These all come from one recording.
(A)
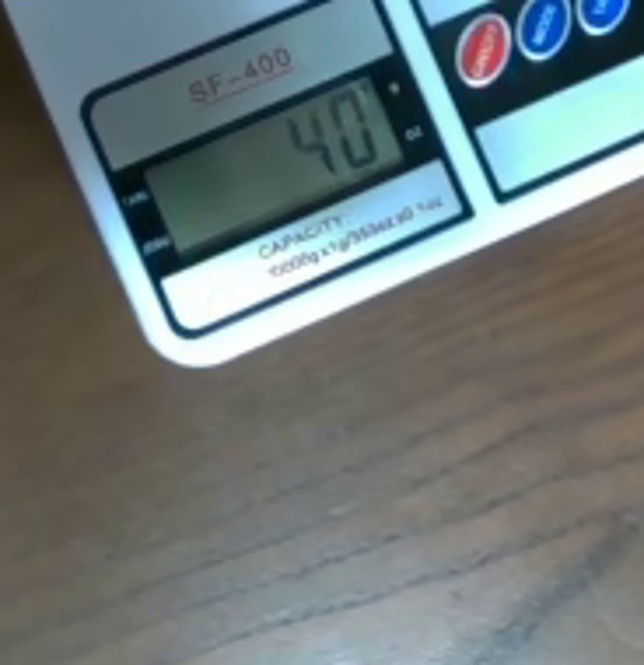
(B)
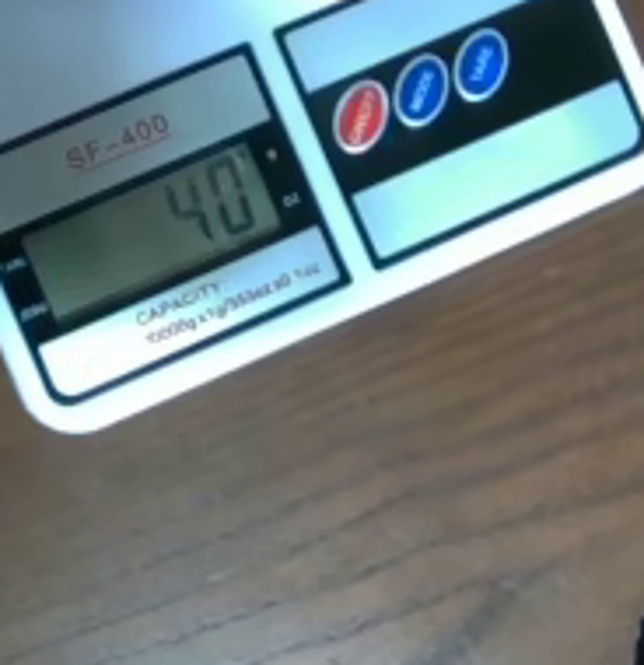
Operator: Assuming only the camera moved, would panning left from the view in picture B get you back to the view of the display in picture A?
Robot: yes
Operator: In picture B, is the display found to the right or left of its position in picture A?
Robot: left
